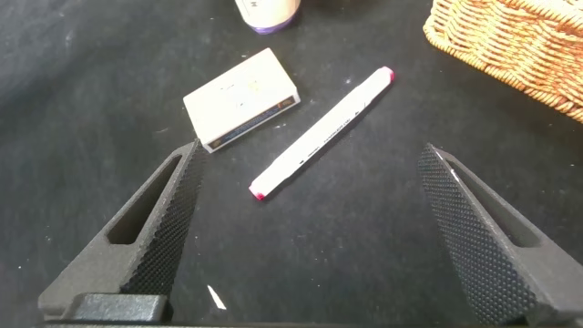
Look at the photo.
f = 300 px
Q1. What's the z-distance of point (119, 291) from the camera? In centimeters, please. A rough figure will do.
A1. That's 7 cm.

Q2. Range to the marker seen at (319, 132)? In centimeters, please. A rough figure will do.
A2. Looks like 23 cm.

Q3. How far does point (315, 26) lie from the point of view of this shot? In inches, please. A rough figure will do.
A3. About 12 in from the camera.

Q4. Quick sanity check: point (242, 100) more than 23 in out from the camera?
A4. no

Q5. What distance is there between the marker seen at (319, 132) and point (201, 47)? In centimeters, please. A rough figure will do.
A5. Approximately 19 cm.

